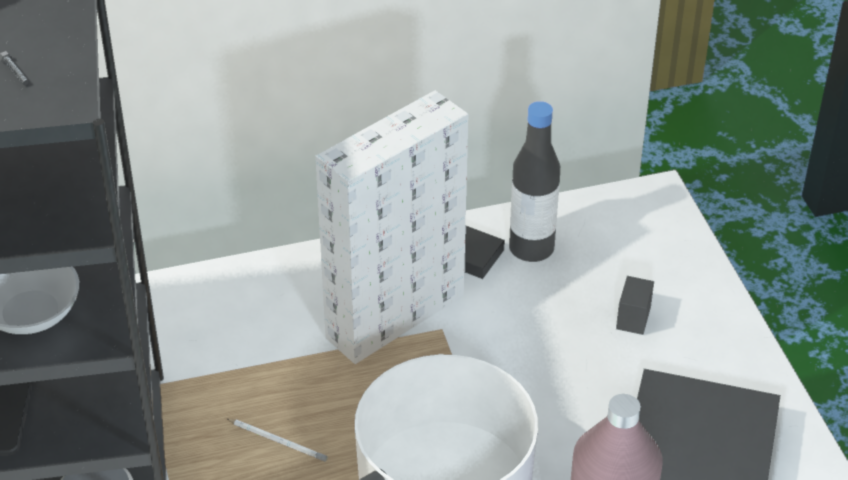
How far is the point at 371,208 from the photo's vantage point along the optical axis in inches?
75.36

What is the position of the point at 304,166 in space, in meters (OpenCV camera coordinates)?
(-0.163, -0.101, 2.317)

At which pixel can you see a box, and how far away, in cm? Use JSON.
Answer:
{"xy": [393, 224], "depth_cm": 196.0}

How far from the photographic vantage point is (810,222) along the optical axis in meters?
3.317

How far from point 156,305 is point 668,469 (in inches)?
26.75

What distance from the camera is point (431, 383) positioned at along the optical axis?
6.390 ft

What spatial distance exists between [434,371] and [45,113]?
64.3 centimetres

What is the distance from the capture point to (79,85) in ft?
4.856

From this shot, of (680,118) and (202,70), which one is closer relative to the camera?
(202,70)

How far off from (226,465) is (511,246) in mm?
491

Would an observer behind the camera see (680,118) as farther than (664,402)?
Yes

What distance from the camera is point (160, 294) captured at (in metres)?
2.151

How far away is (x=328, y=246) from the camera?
77.55 inches

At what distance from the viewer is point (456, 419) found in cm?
199.0

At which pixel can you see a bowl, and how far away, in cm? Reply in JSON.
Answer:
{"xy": [36, 299], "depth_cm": 170.0}

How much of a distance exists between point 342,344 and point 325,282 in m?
0.090

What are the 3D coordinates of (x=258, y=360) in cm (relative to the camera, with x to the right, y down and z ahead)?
(-20.2, 14.7, 207.0)

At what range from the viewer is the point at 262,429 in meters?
1.991

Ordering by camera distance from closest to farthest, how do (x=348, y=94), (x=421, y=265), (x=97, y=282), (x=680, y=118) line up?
(x=97, y=282), (x=421, y=265), (x=348, y=94), (x=680, y=118)
